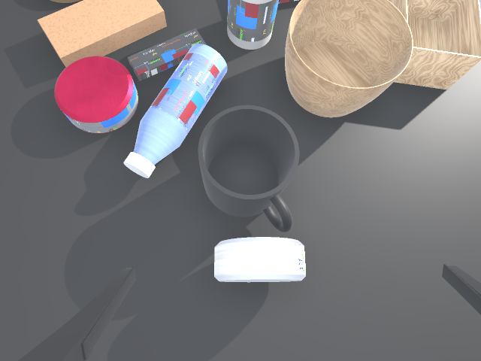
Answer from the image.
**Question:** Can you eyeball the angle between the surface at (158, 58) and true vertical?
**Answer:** approximately 90°

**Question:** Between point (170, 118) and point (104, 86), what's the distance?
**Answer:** approximately 8.8 cm

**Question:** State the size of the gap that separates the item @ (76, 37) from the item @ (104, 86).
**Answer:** approximately 1.5 cm

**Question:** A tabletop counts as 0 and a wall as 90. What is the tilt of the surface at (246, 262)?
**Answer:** approximately 22°

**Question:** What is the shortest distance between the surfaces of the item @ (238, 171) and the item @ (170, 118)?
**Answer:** approximately 3.1 cm

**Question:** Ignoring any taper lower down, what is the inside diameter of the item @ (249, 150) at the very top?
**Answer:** approximately 8.5 cm

